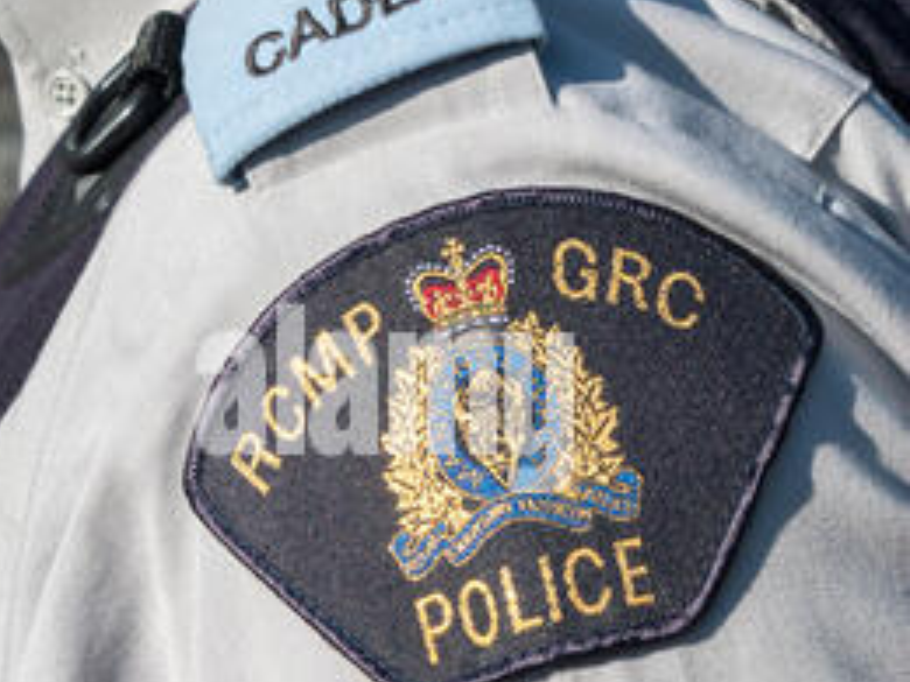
Query: How far away from the viewer does the rcmp shoulder patch located at <502, 435> sit? A rough figure will do.
Result: Approx. 593 millimetres.
Query: What's the straight distance from point <901, 155> over to the rcmp shoulder patch located at <502, 435>? A rough figure will do.
Result: Approx. 110 millimetres.
Query: Has point <663, 285> got more than 300 millimetres of space between it and the camera?
Result: Yes.
Query: Estimate the true distance between point <544, 585> and point <743, 288>. A rough figure will do.
Result: Approx. 65 millimetres.
Query: So is point <743, 288> further from the camera than 300 millimetres, would you say?
Result: Yes.
Query: Report the depth value at point <901, 155>. A rough figure will do.
Result: Approx. 653 millimetres.
